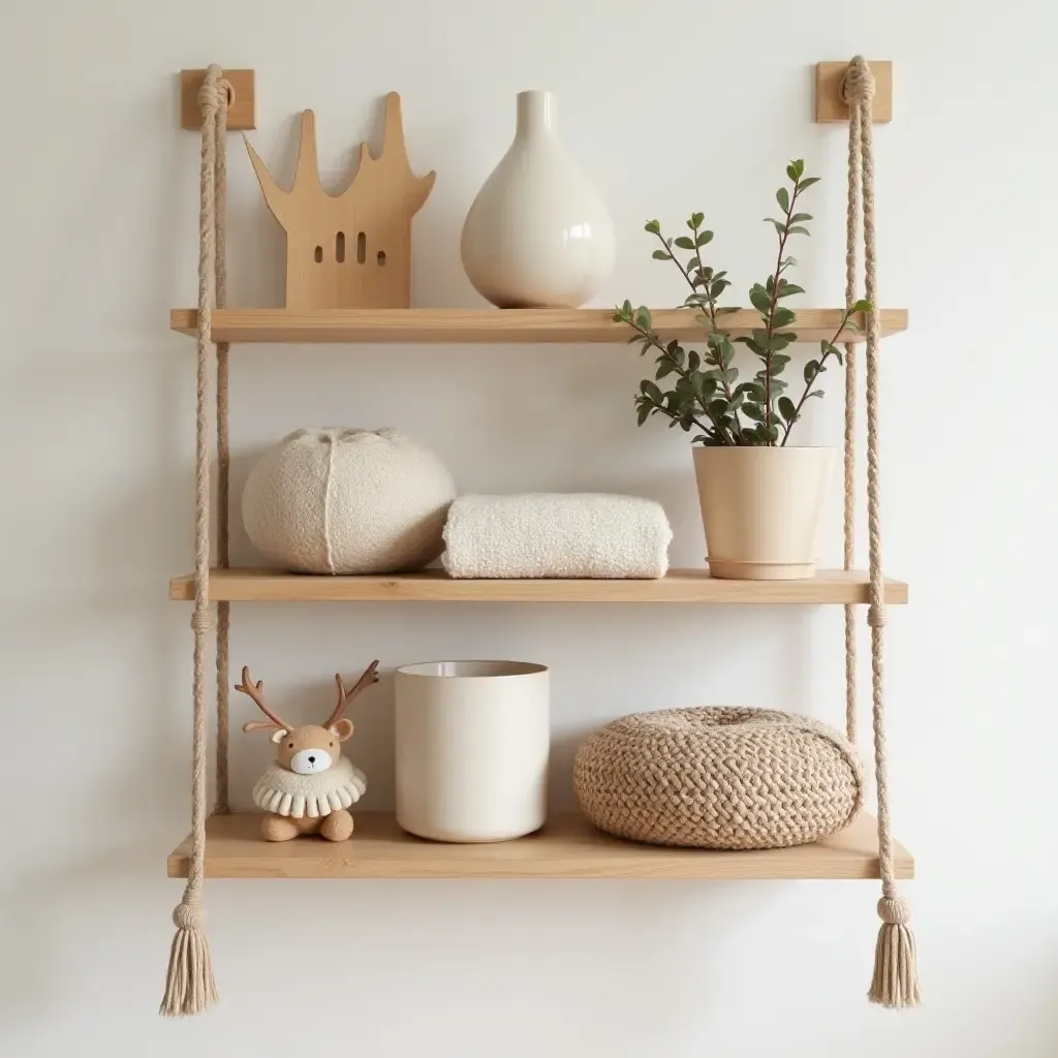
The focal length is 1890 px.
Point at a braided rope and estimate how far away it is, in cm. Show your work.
Location: (191, 916)
Edge pixels: (191, 1012), (211, 66)
Span in pixels = √((211 - 191)² + (1012 - 66)²) = 946 px
Physical span ≈ 79.0 cm
Distance from the camera = focal length · physical span / span in pixels = 1890 · 79.0 / 946 = 157.8 cm
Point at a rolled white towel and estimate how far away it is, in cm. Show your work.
Location: (557, 535)
Edge pixels: (444, 535), (671, 537)
Span in pixels = √((671 - 444)² + (537 - 535)²) = 227 px
Physical span ≈ 18.7 cm
Distance from the camera = focal length · physical span / span in pixels = 1890 · 18.7 / 227 = 155.7 cm
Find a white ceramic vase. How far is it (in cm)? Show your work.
Location: (536, 222)
Edge pixels: (536, 91), (538, 307)
Span in pixels = √((538 - 536)² + (307 - 91)²) = 216 px
Physical span ≈ 18.1 cm
Distance from the camera = focal length · physical span / span in pixels = 1890 · 18.1 / 216 = 158.4 cm
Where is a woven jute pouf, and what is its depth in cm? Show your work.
Location: (719, 779)
Edge pixels: (573, 775), (862, 781)
Span in pixels = √((862 - 573)² + (781 - 775)²) = 289 px
Physical span ≈ 23.7 cm
Distance from the camera = focal length · physical span / span in pixels = 1890 · 23.7 / 289 = 155.0 cm
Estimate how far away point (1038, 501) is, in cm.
171.8
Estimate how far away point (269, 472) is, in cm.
159.5
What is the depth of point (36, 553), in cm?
172.0
